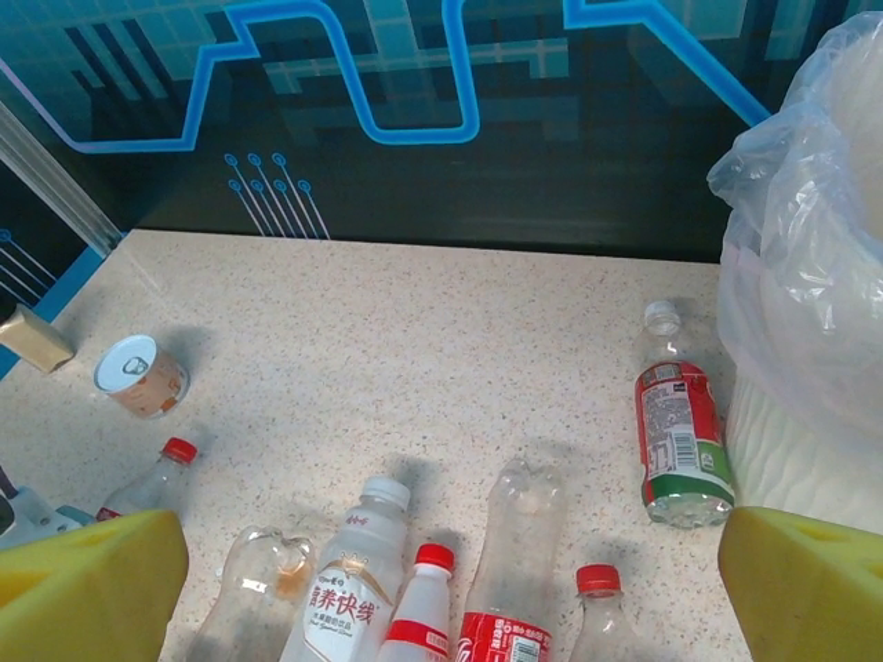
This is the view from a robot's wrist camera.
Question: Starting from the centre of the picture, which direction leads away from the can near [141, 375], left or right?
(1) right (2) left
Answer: 1

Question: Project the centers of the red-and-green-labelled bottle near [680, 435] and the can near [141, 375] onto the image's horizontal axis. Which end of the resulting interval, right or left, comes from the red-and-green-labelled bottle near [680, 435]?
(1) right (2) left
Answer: 1

